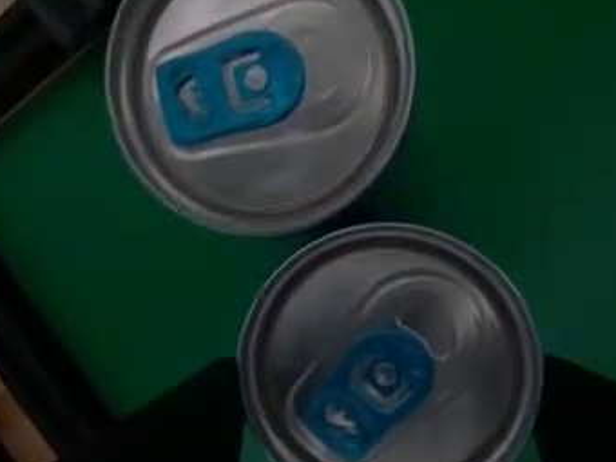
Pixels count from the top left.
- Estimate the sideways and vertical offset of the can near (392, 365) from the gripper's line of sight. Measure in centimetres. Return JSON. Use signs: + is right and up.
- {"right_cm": 0.1, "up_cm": 0.9}
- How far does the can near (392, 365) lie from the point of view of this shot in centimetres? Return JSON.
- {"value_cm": 9.8}
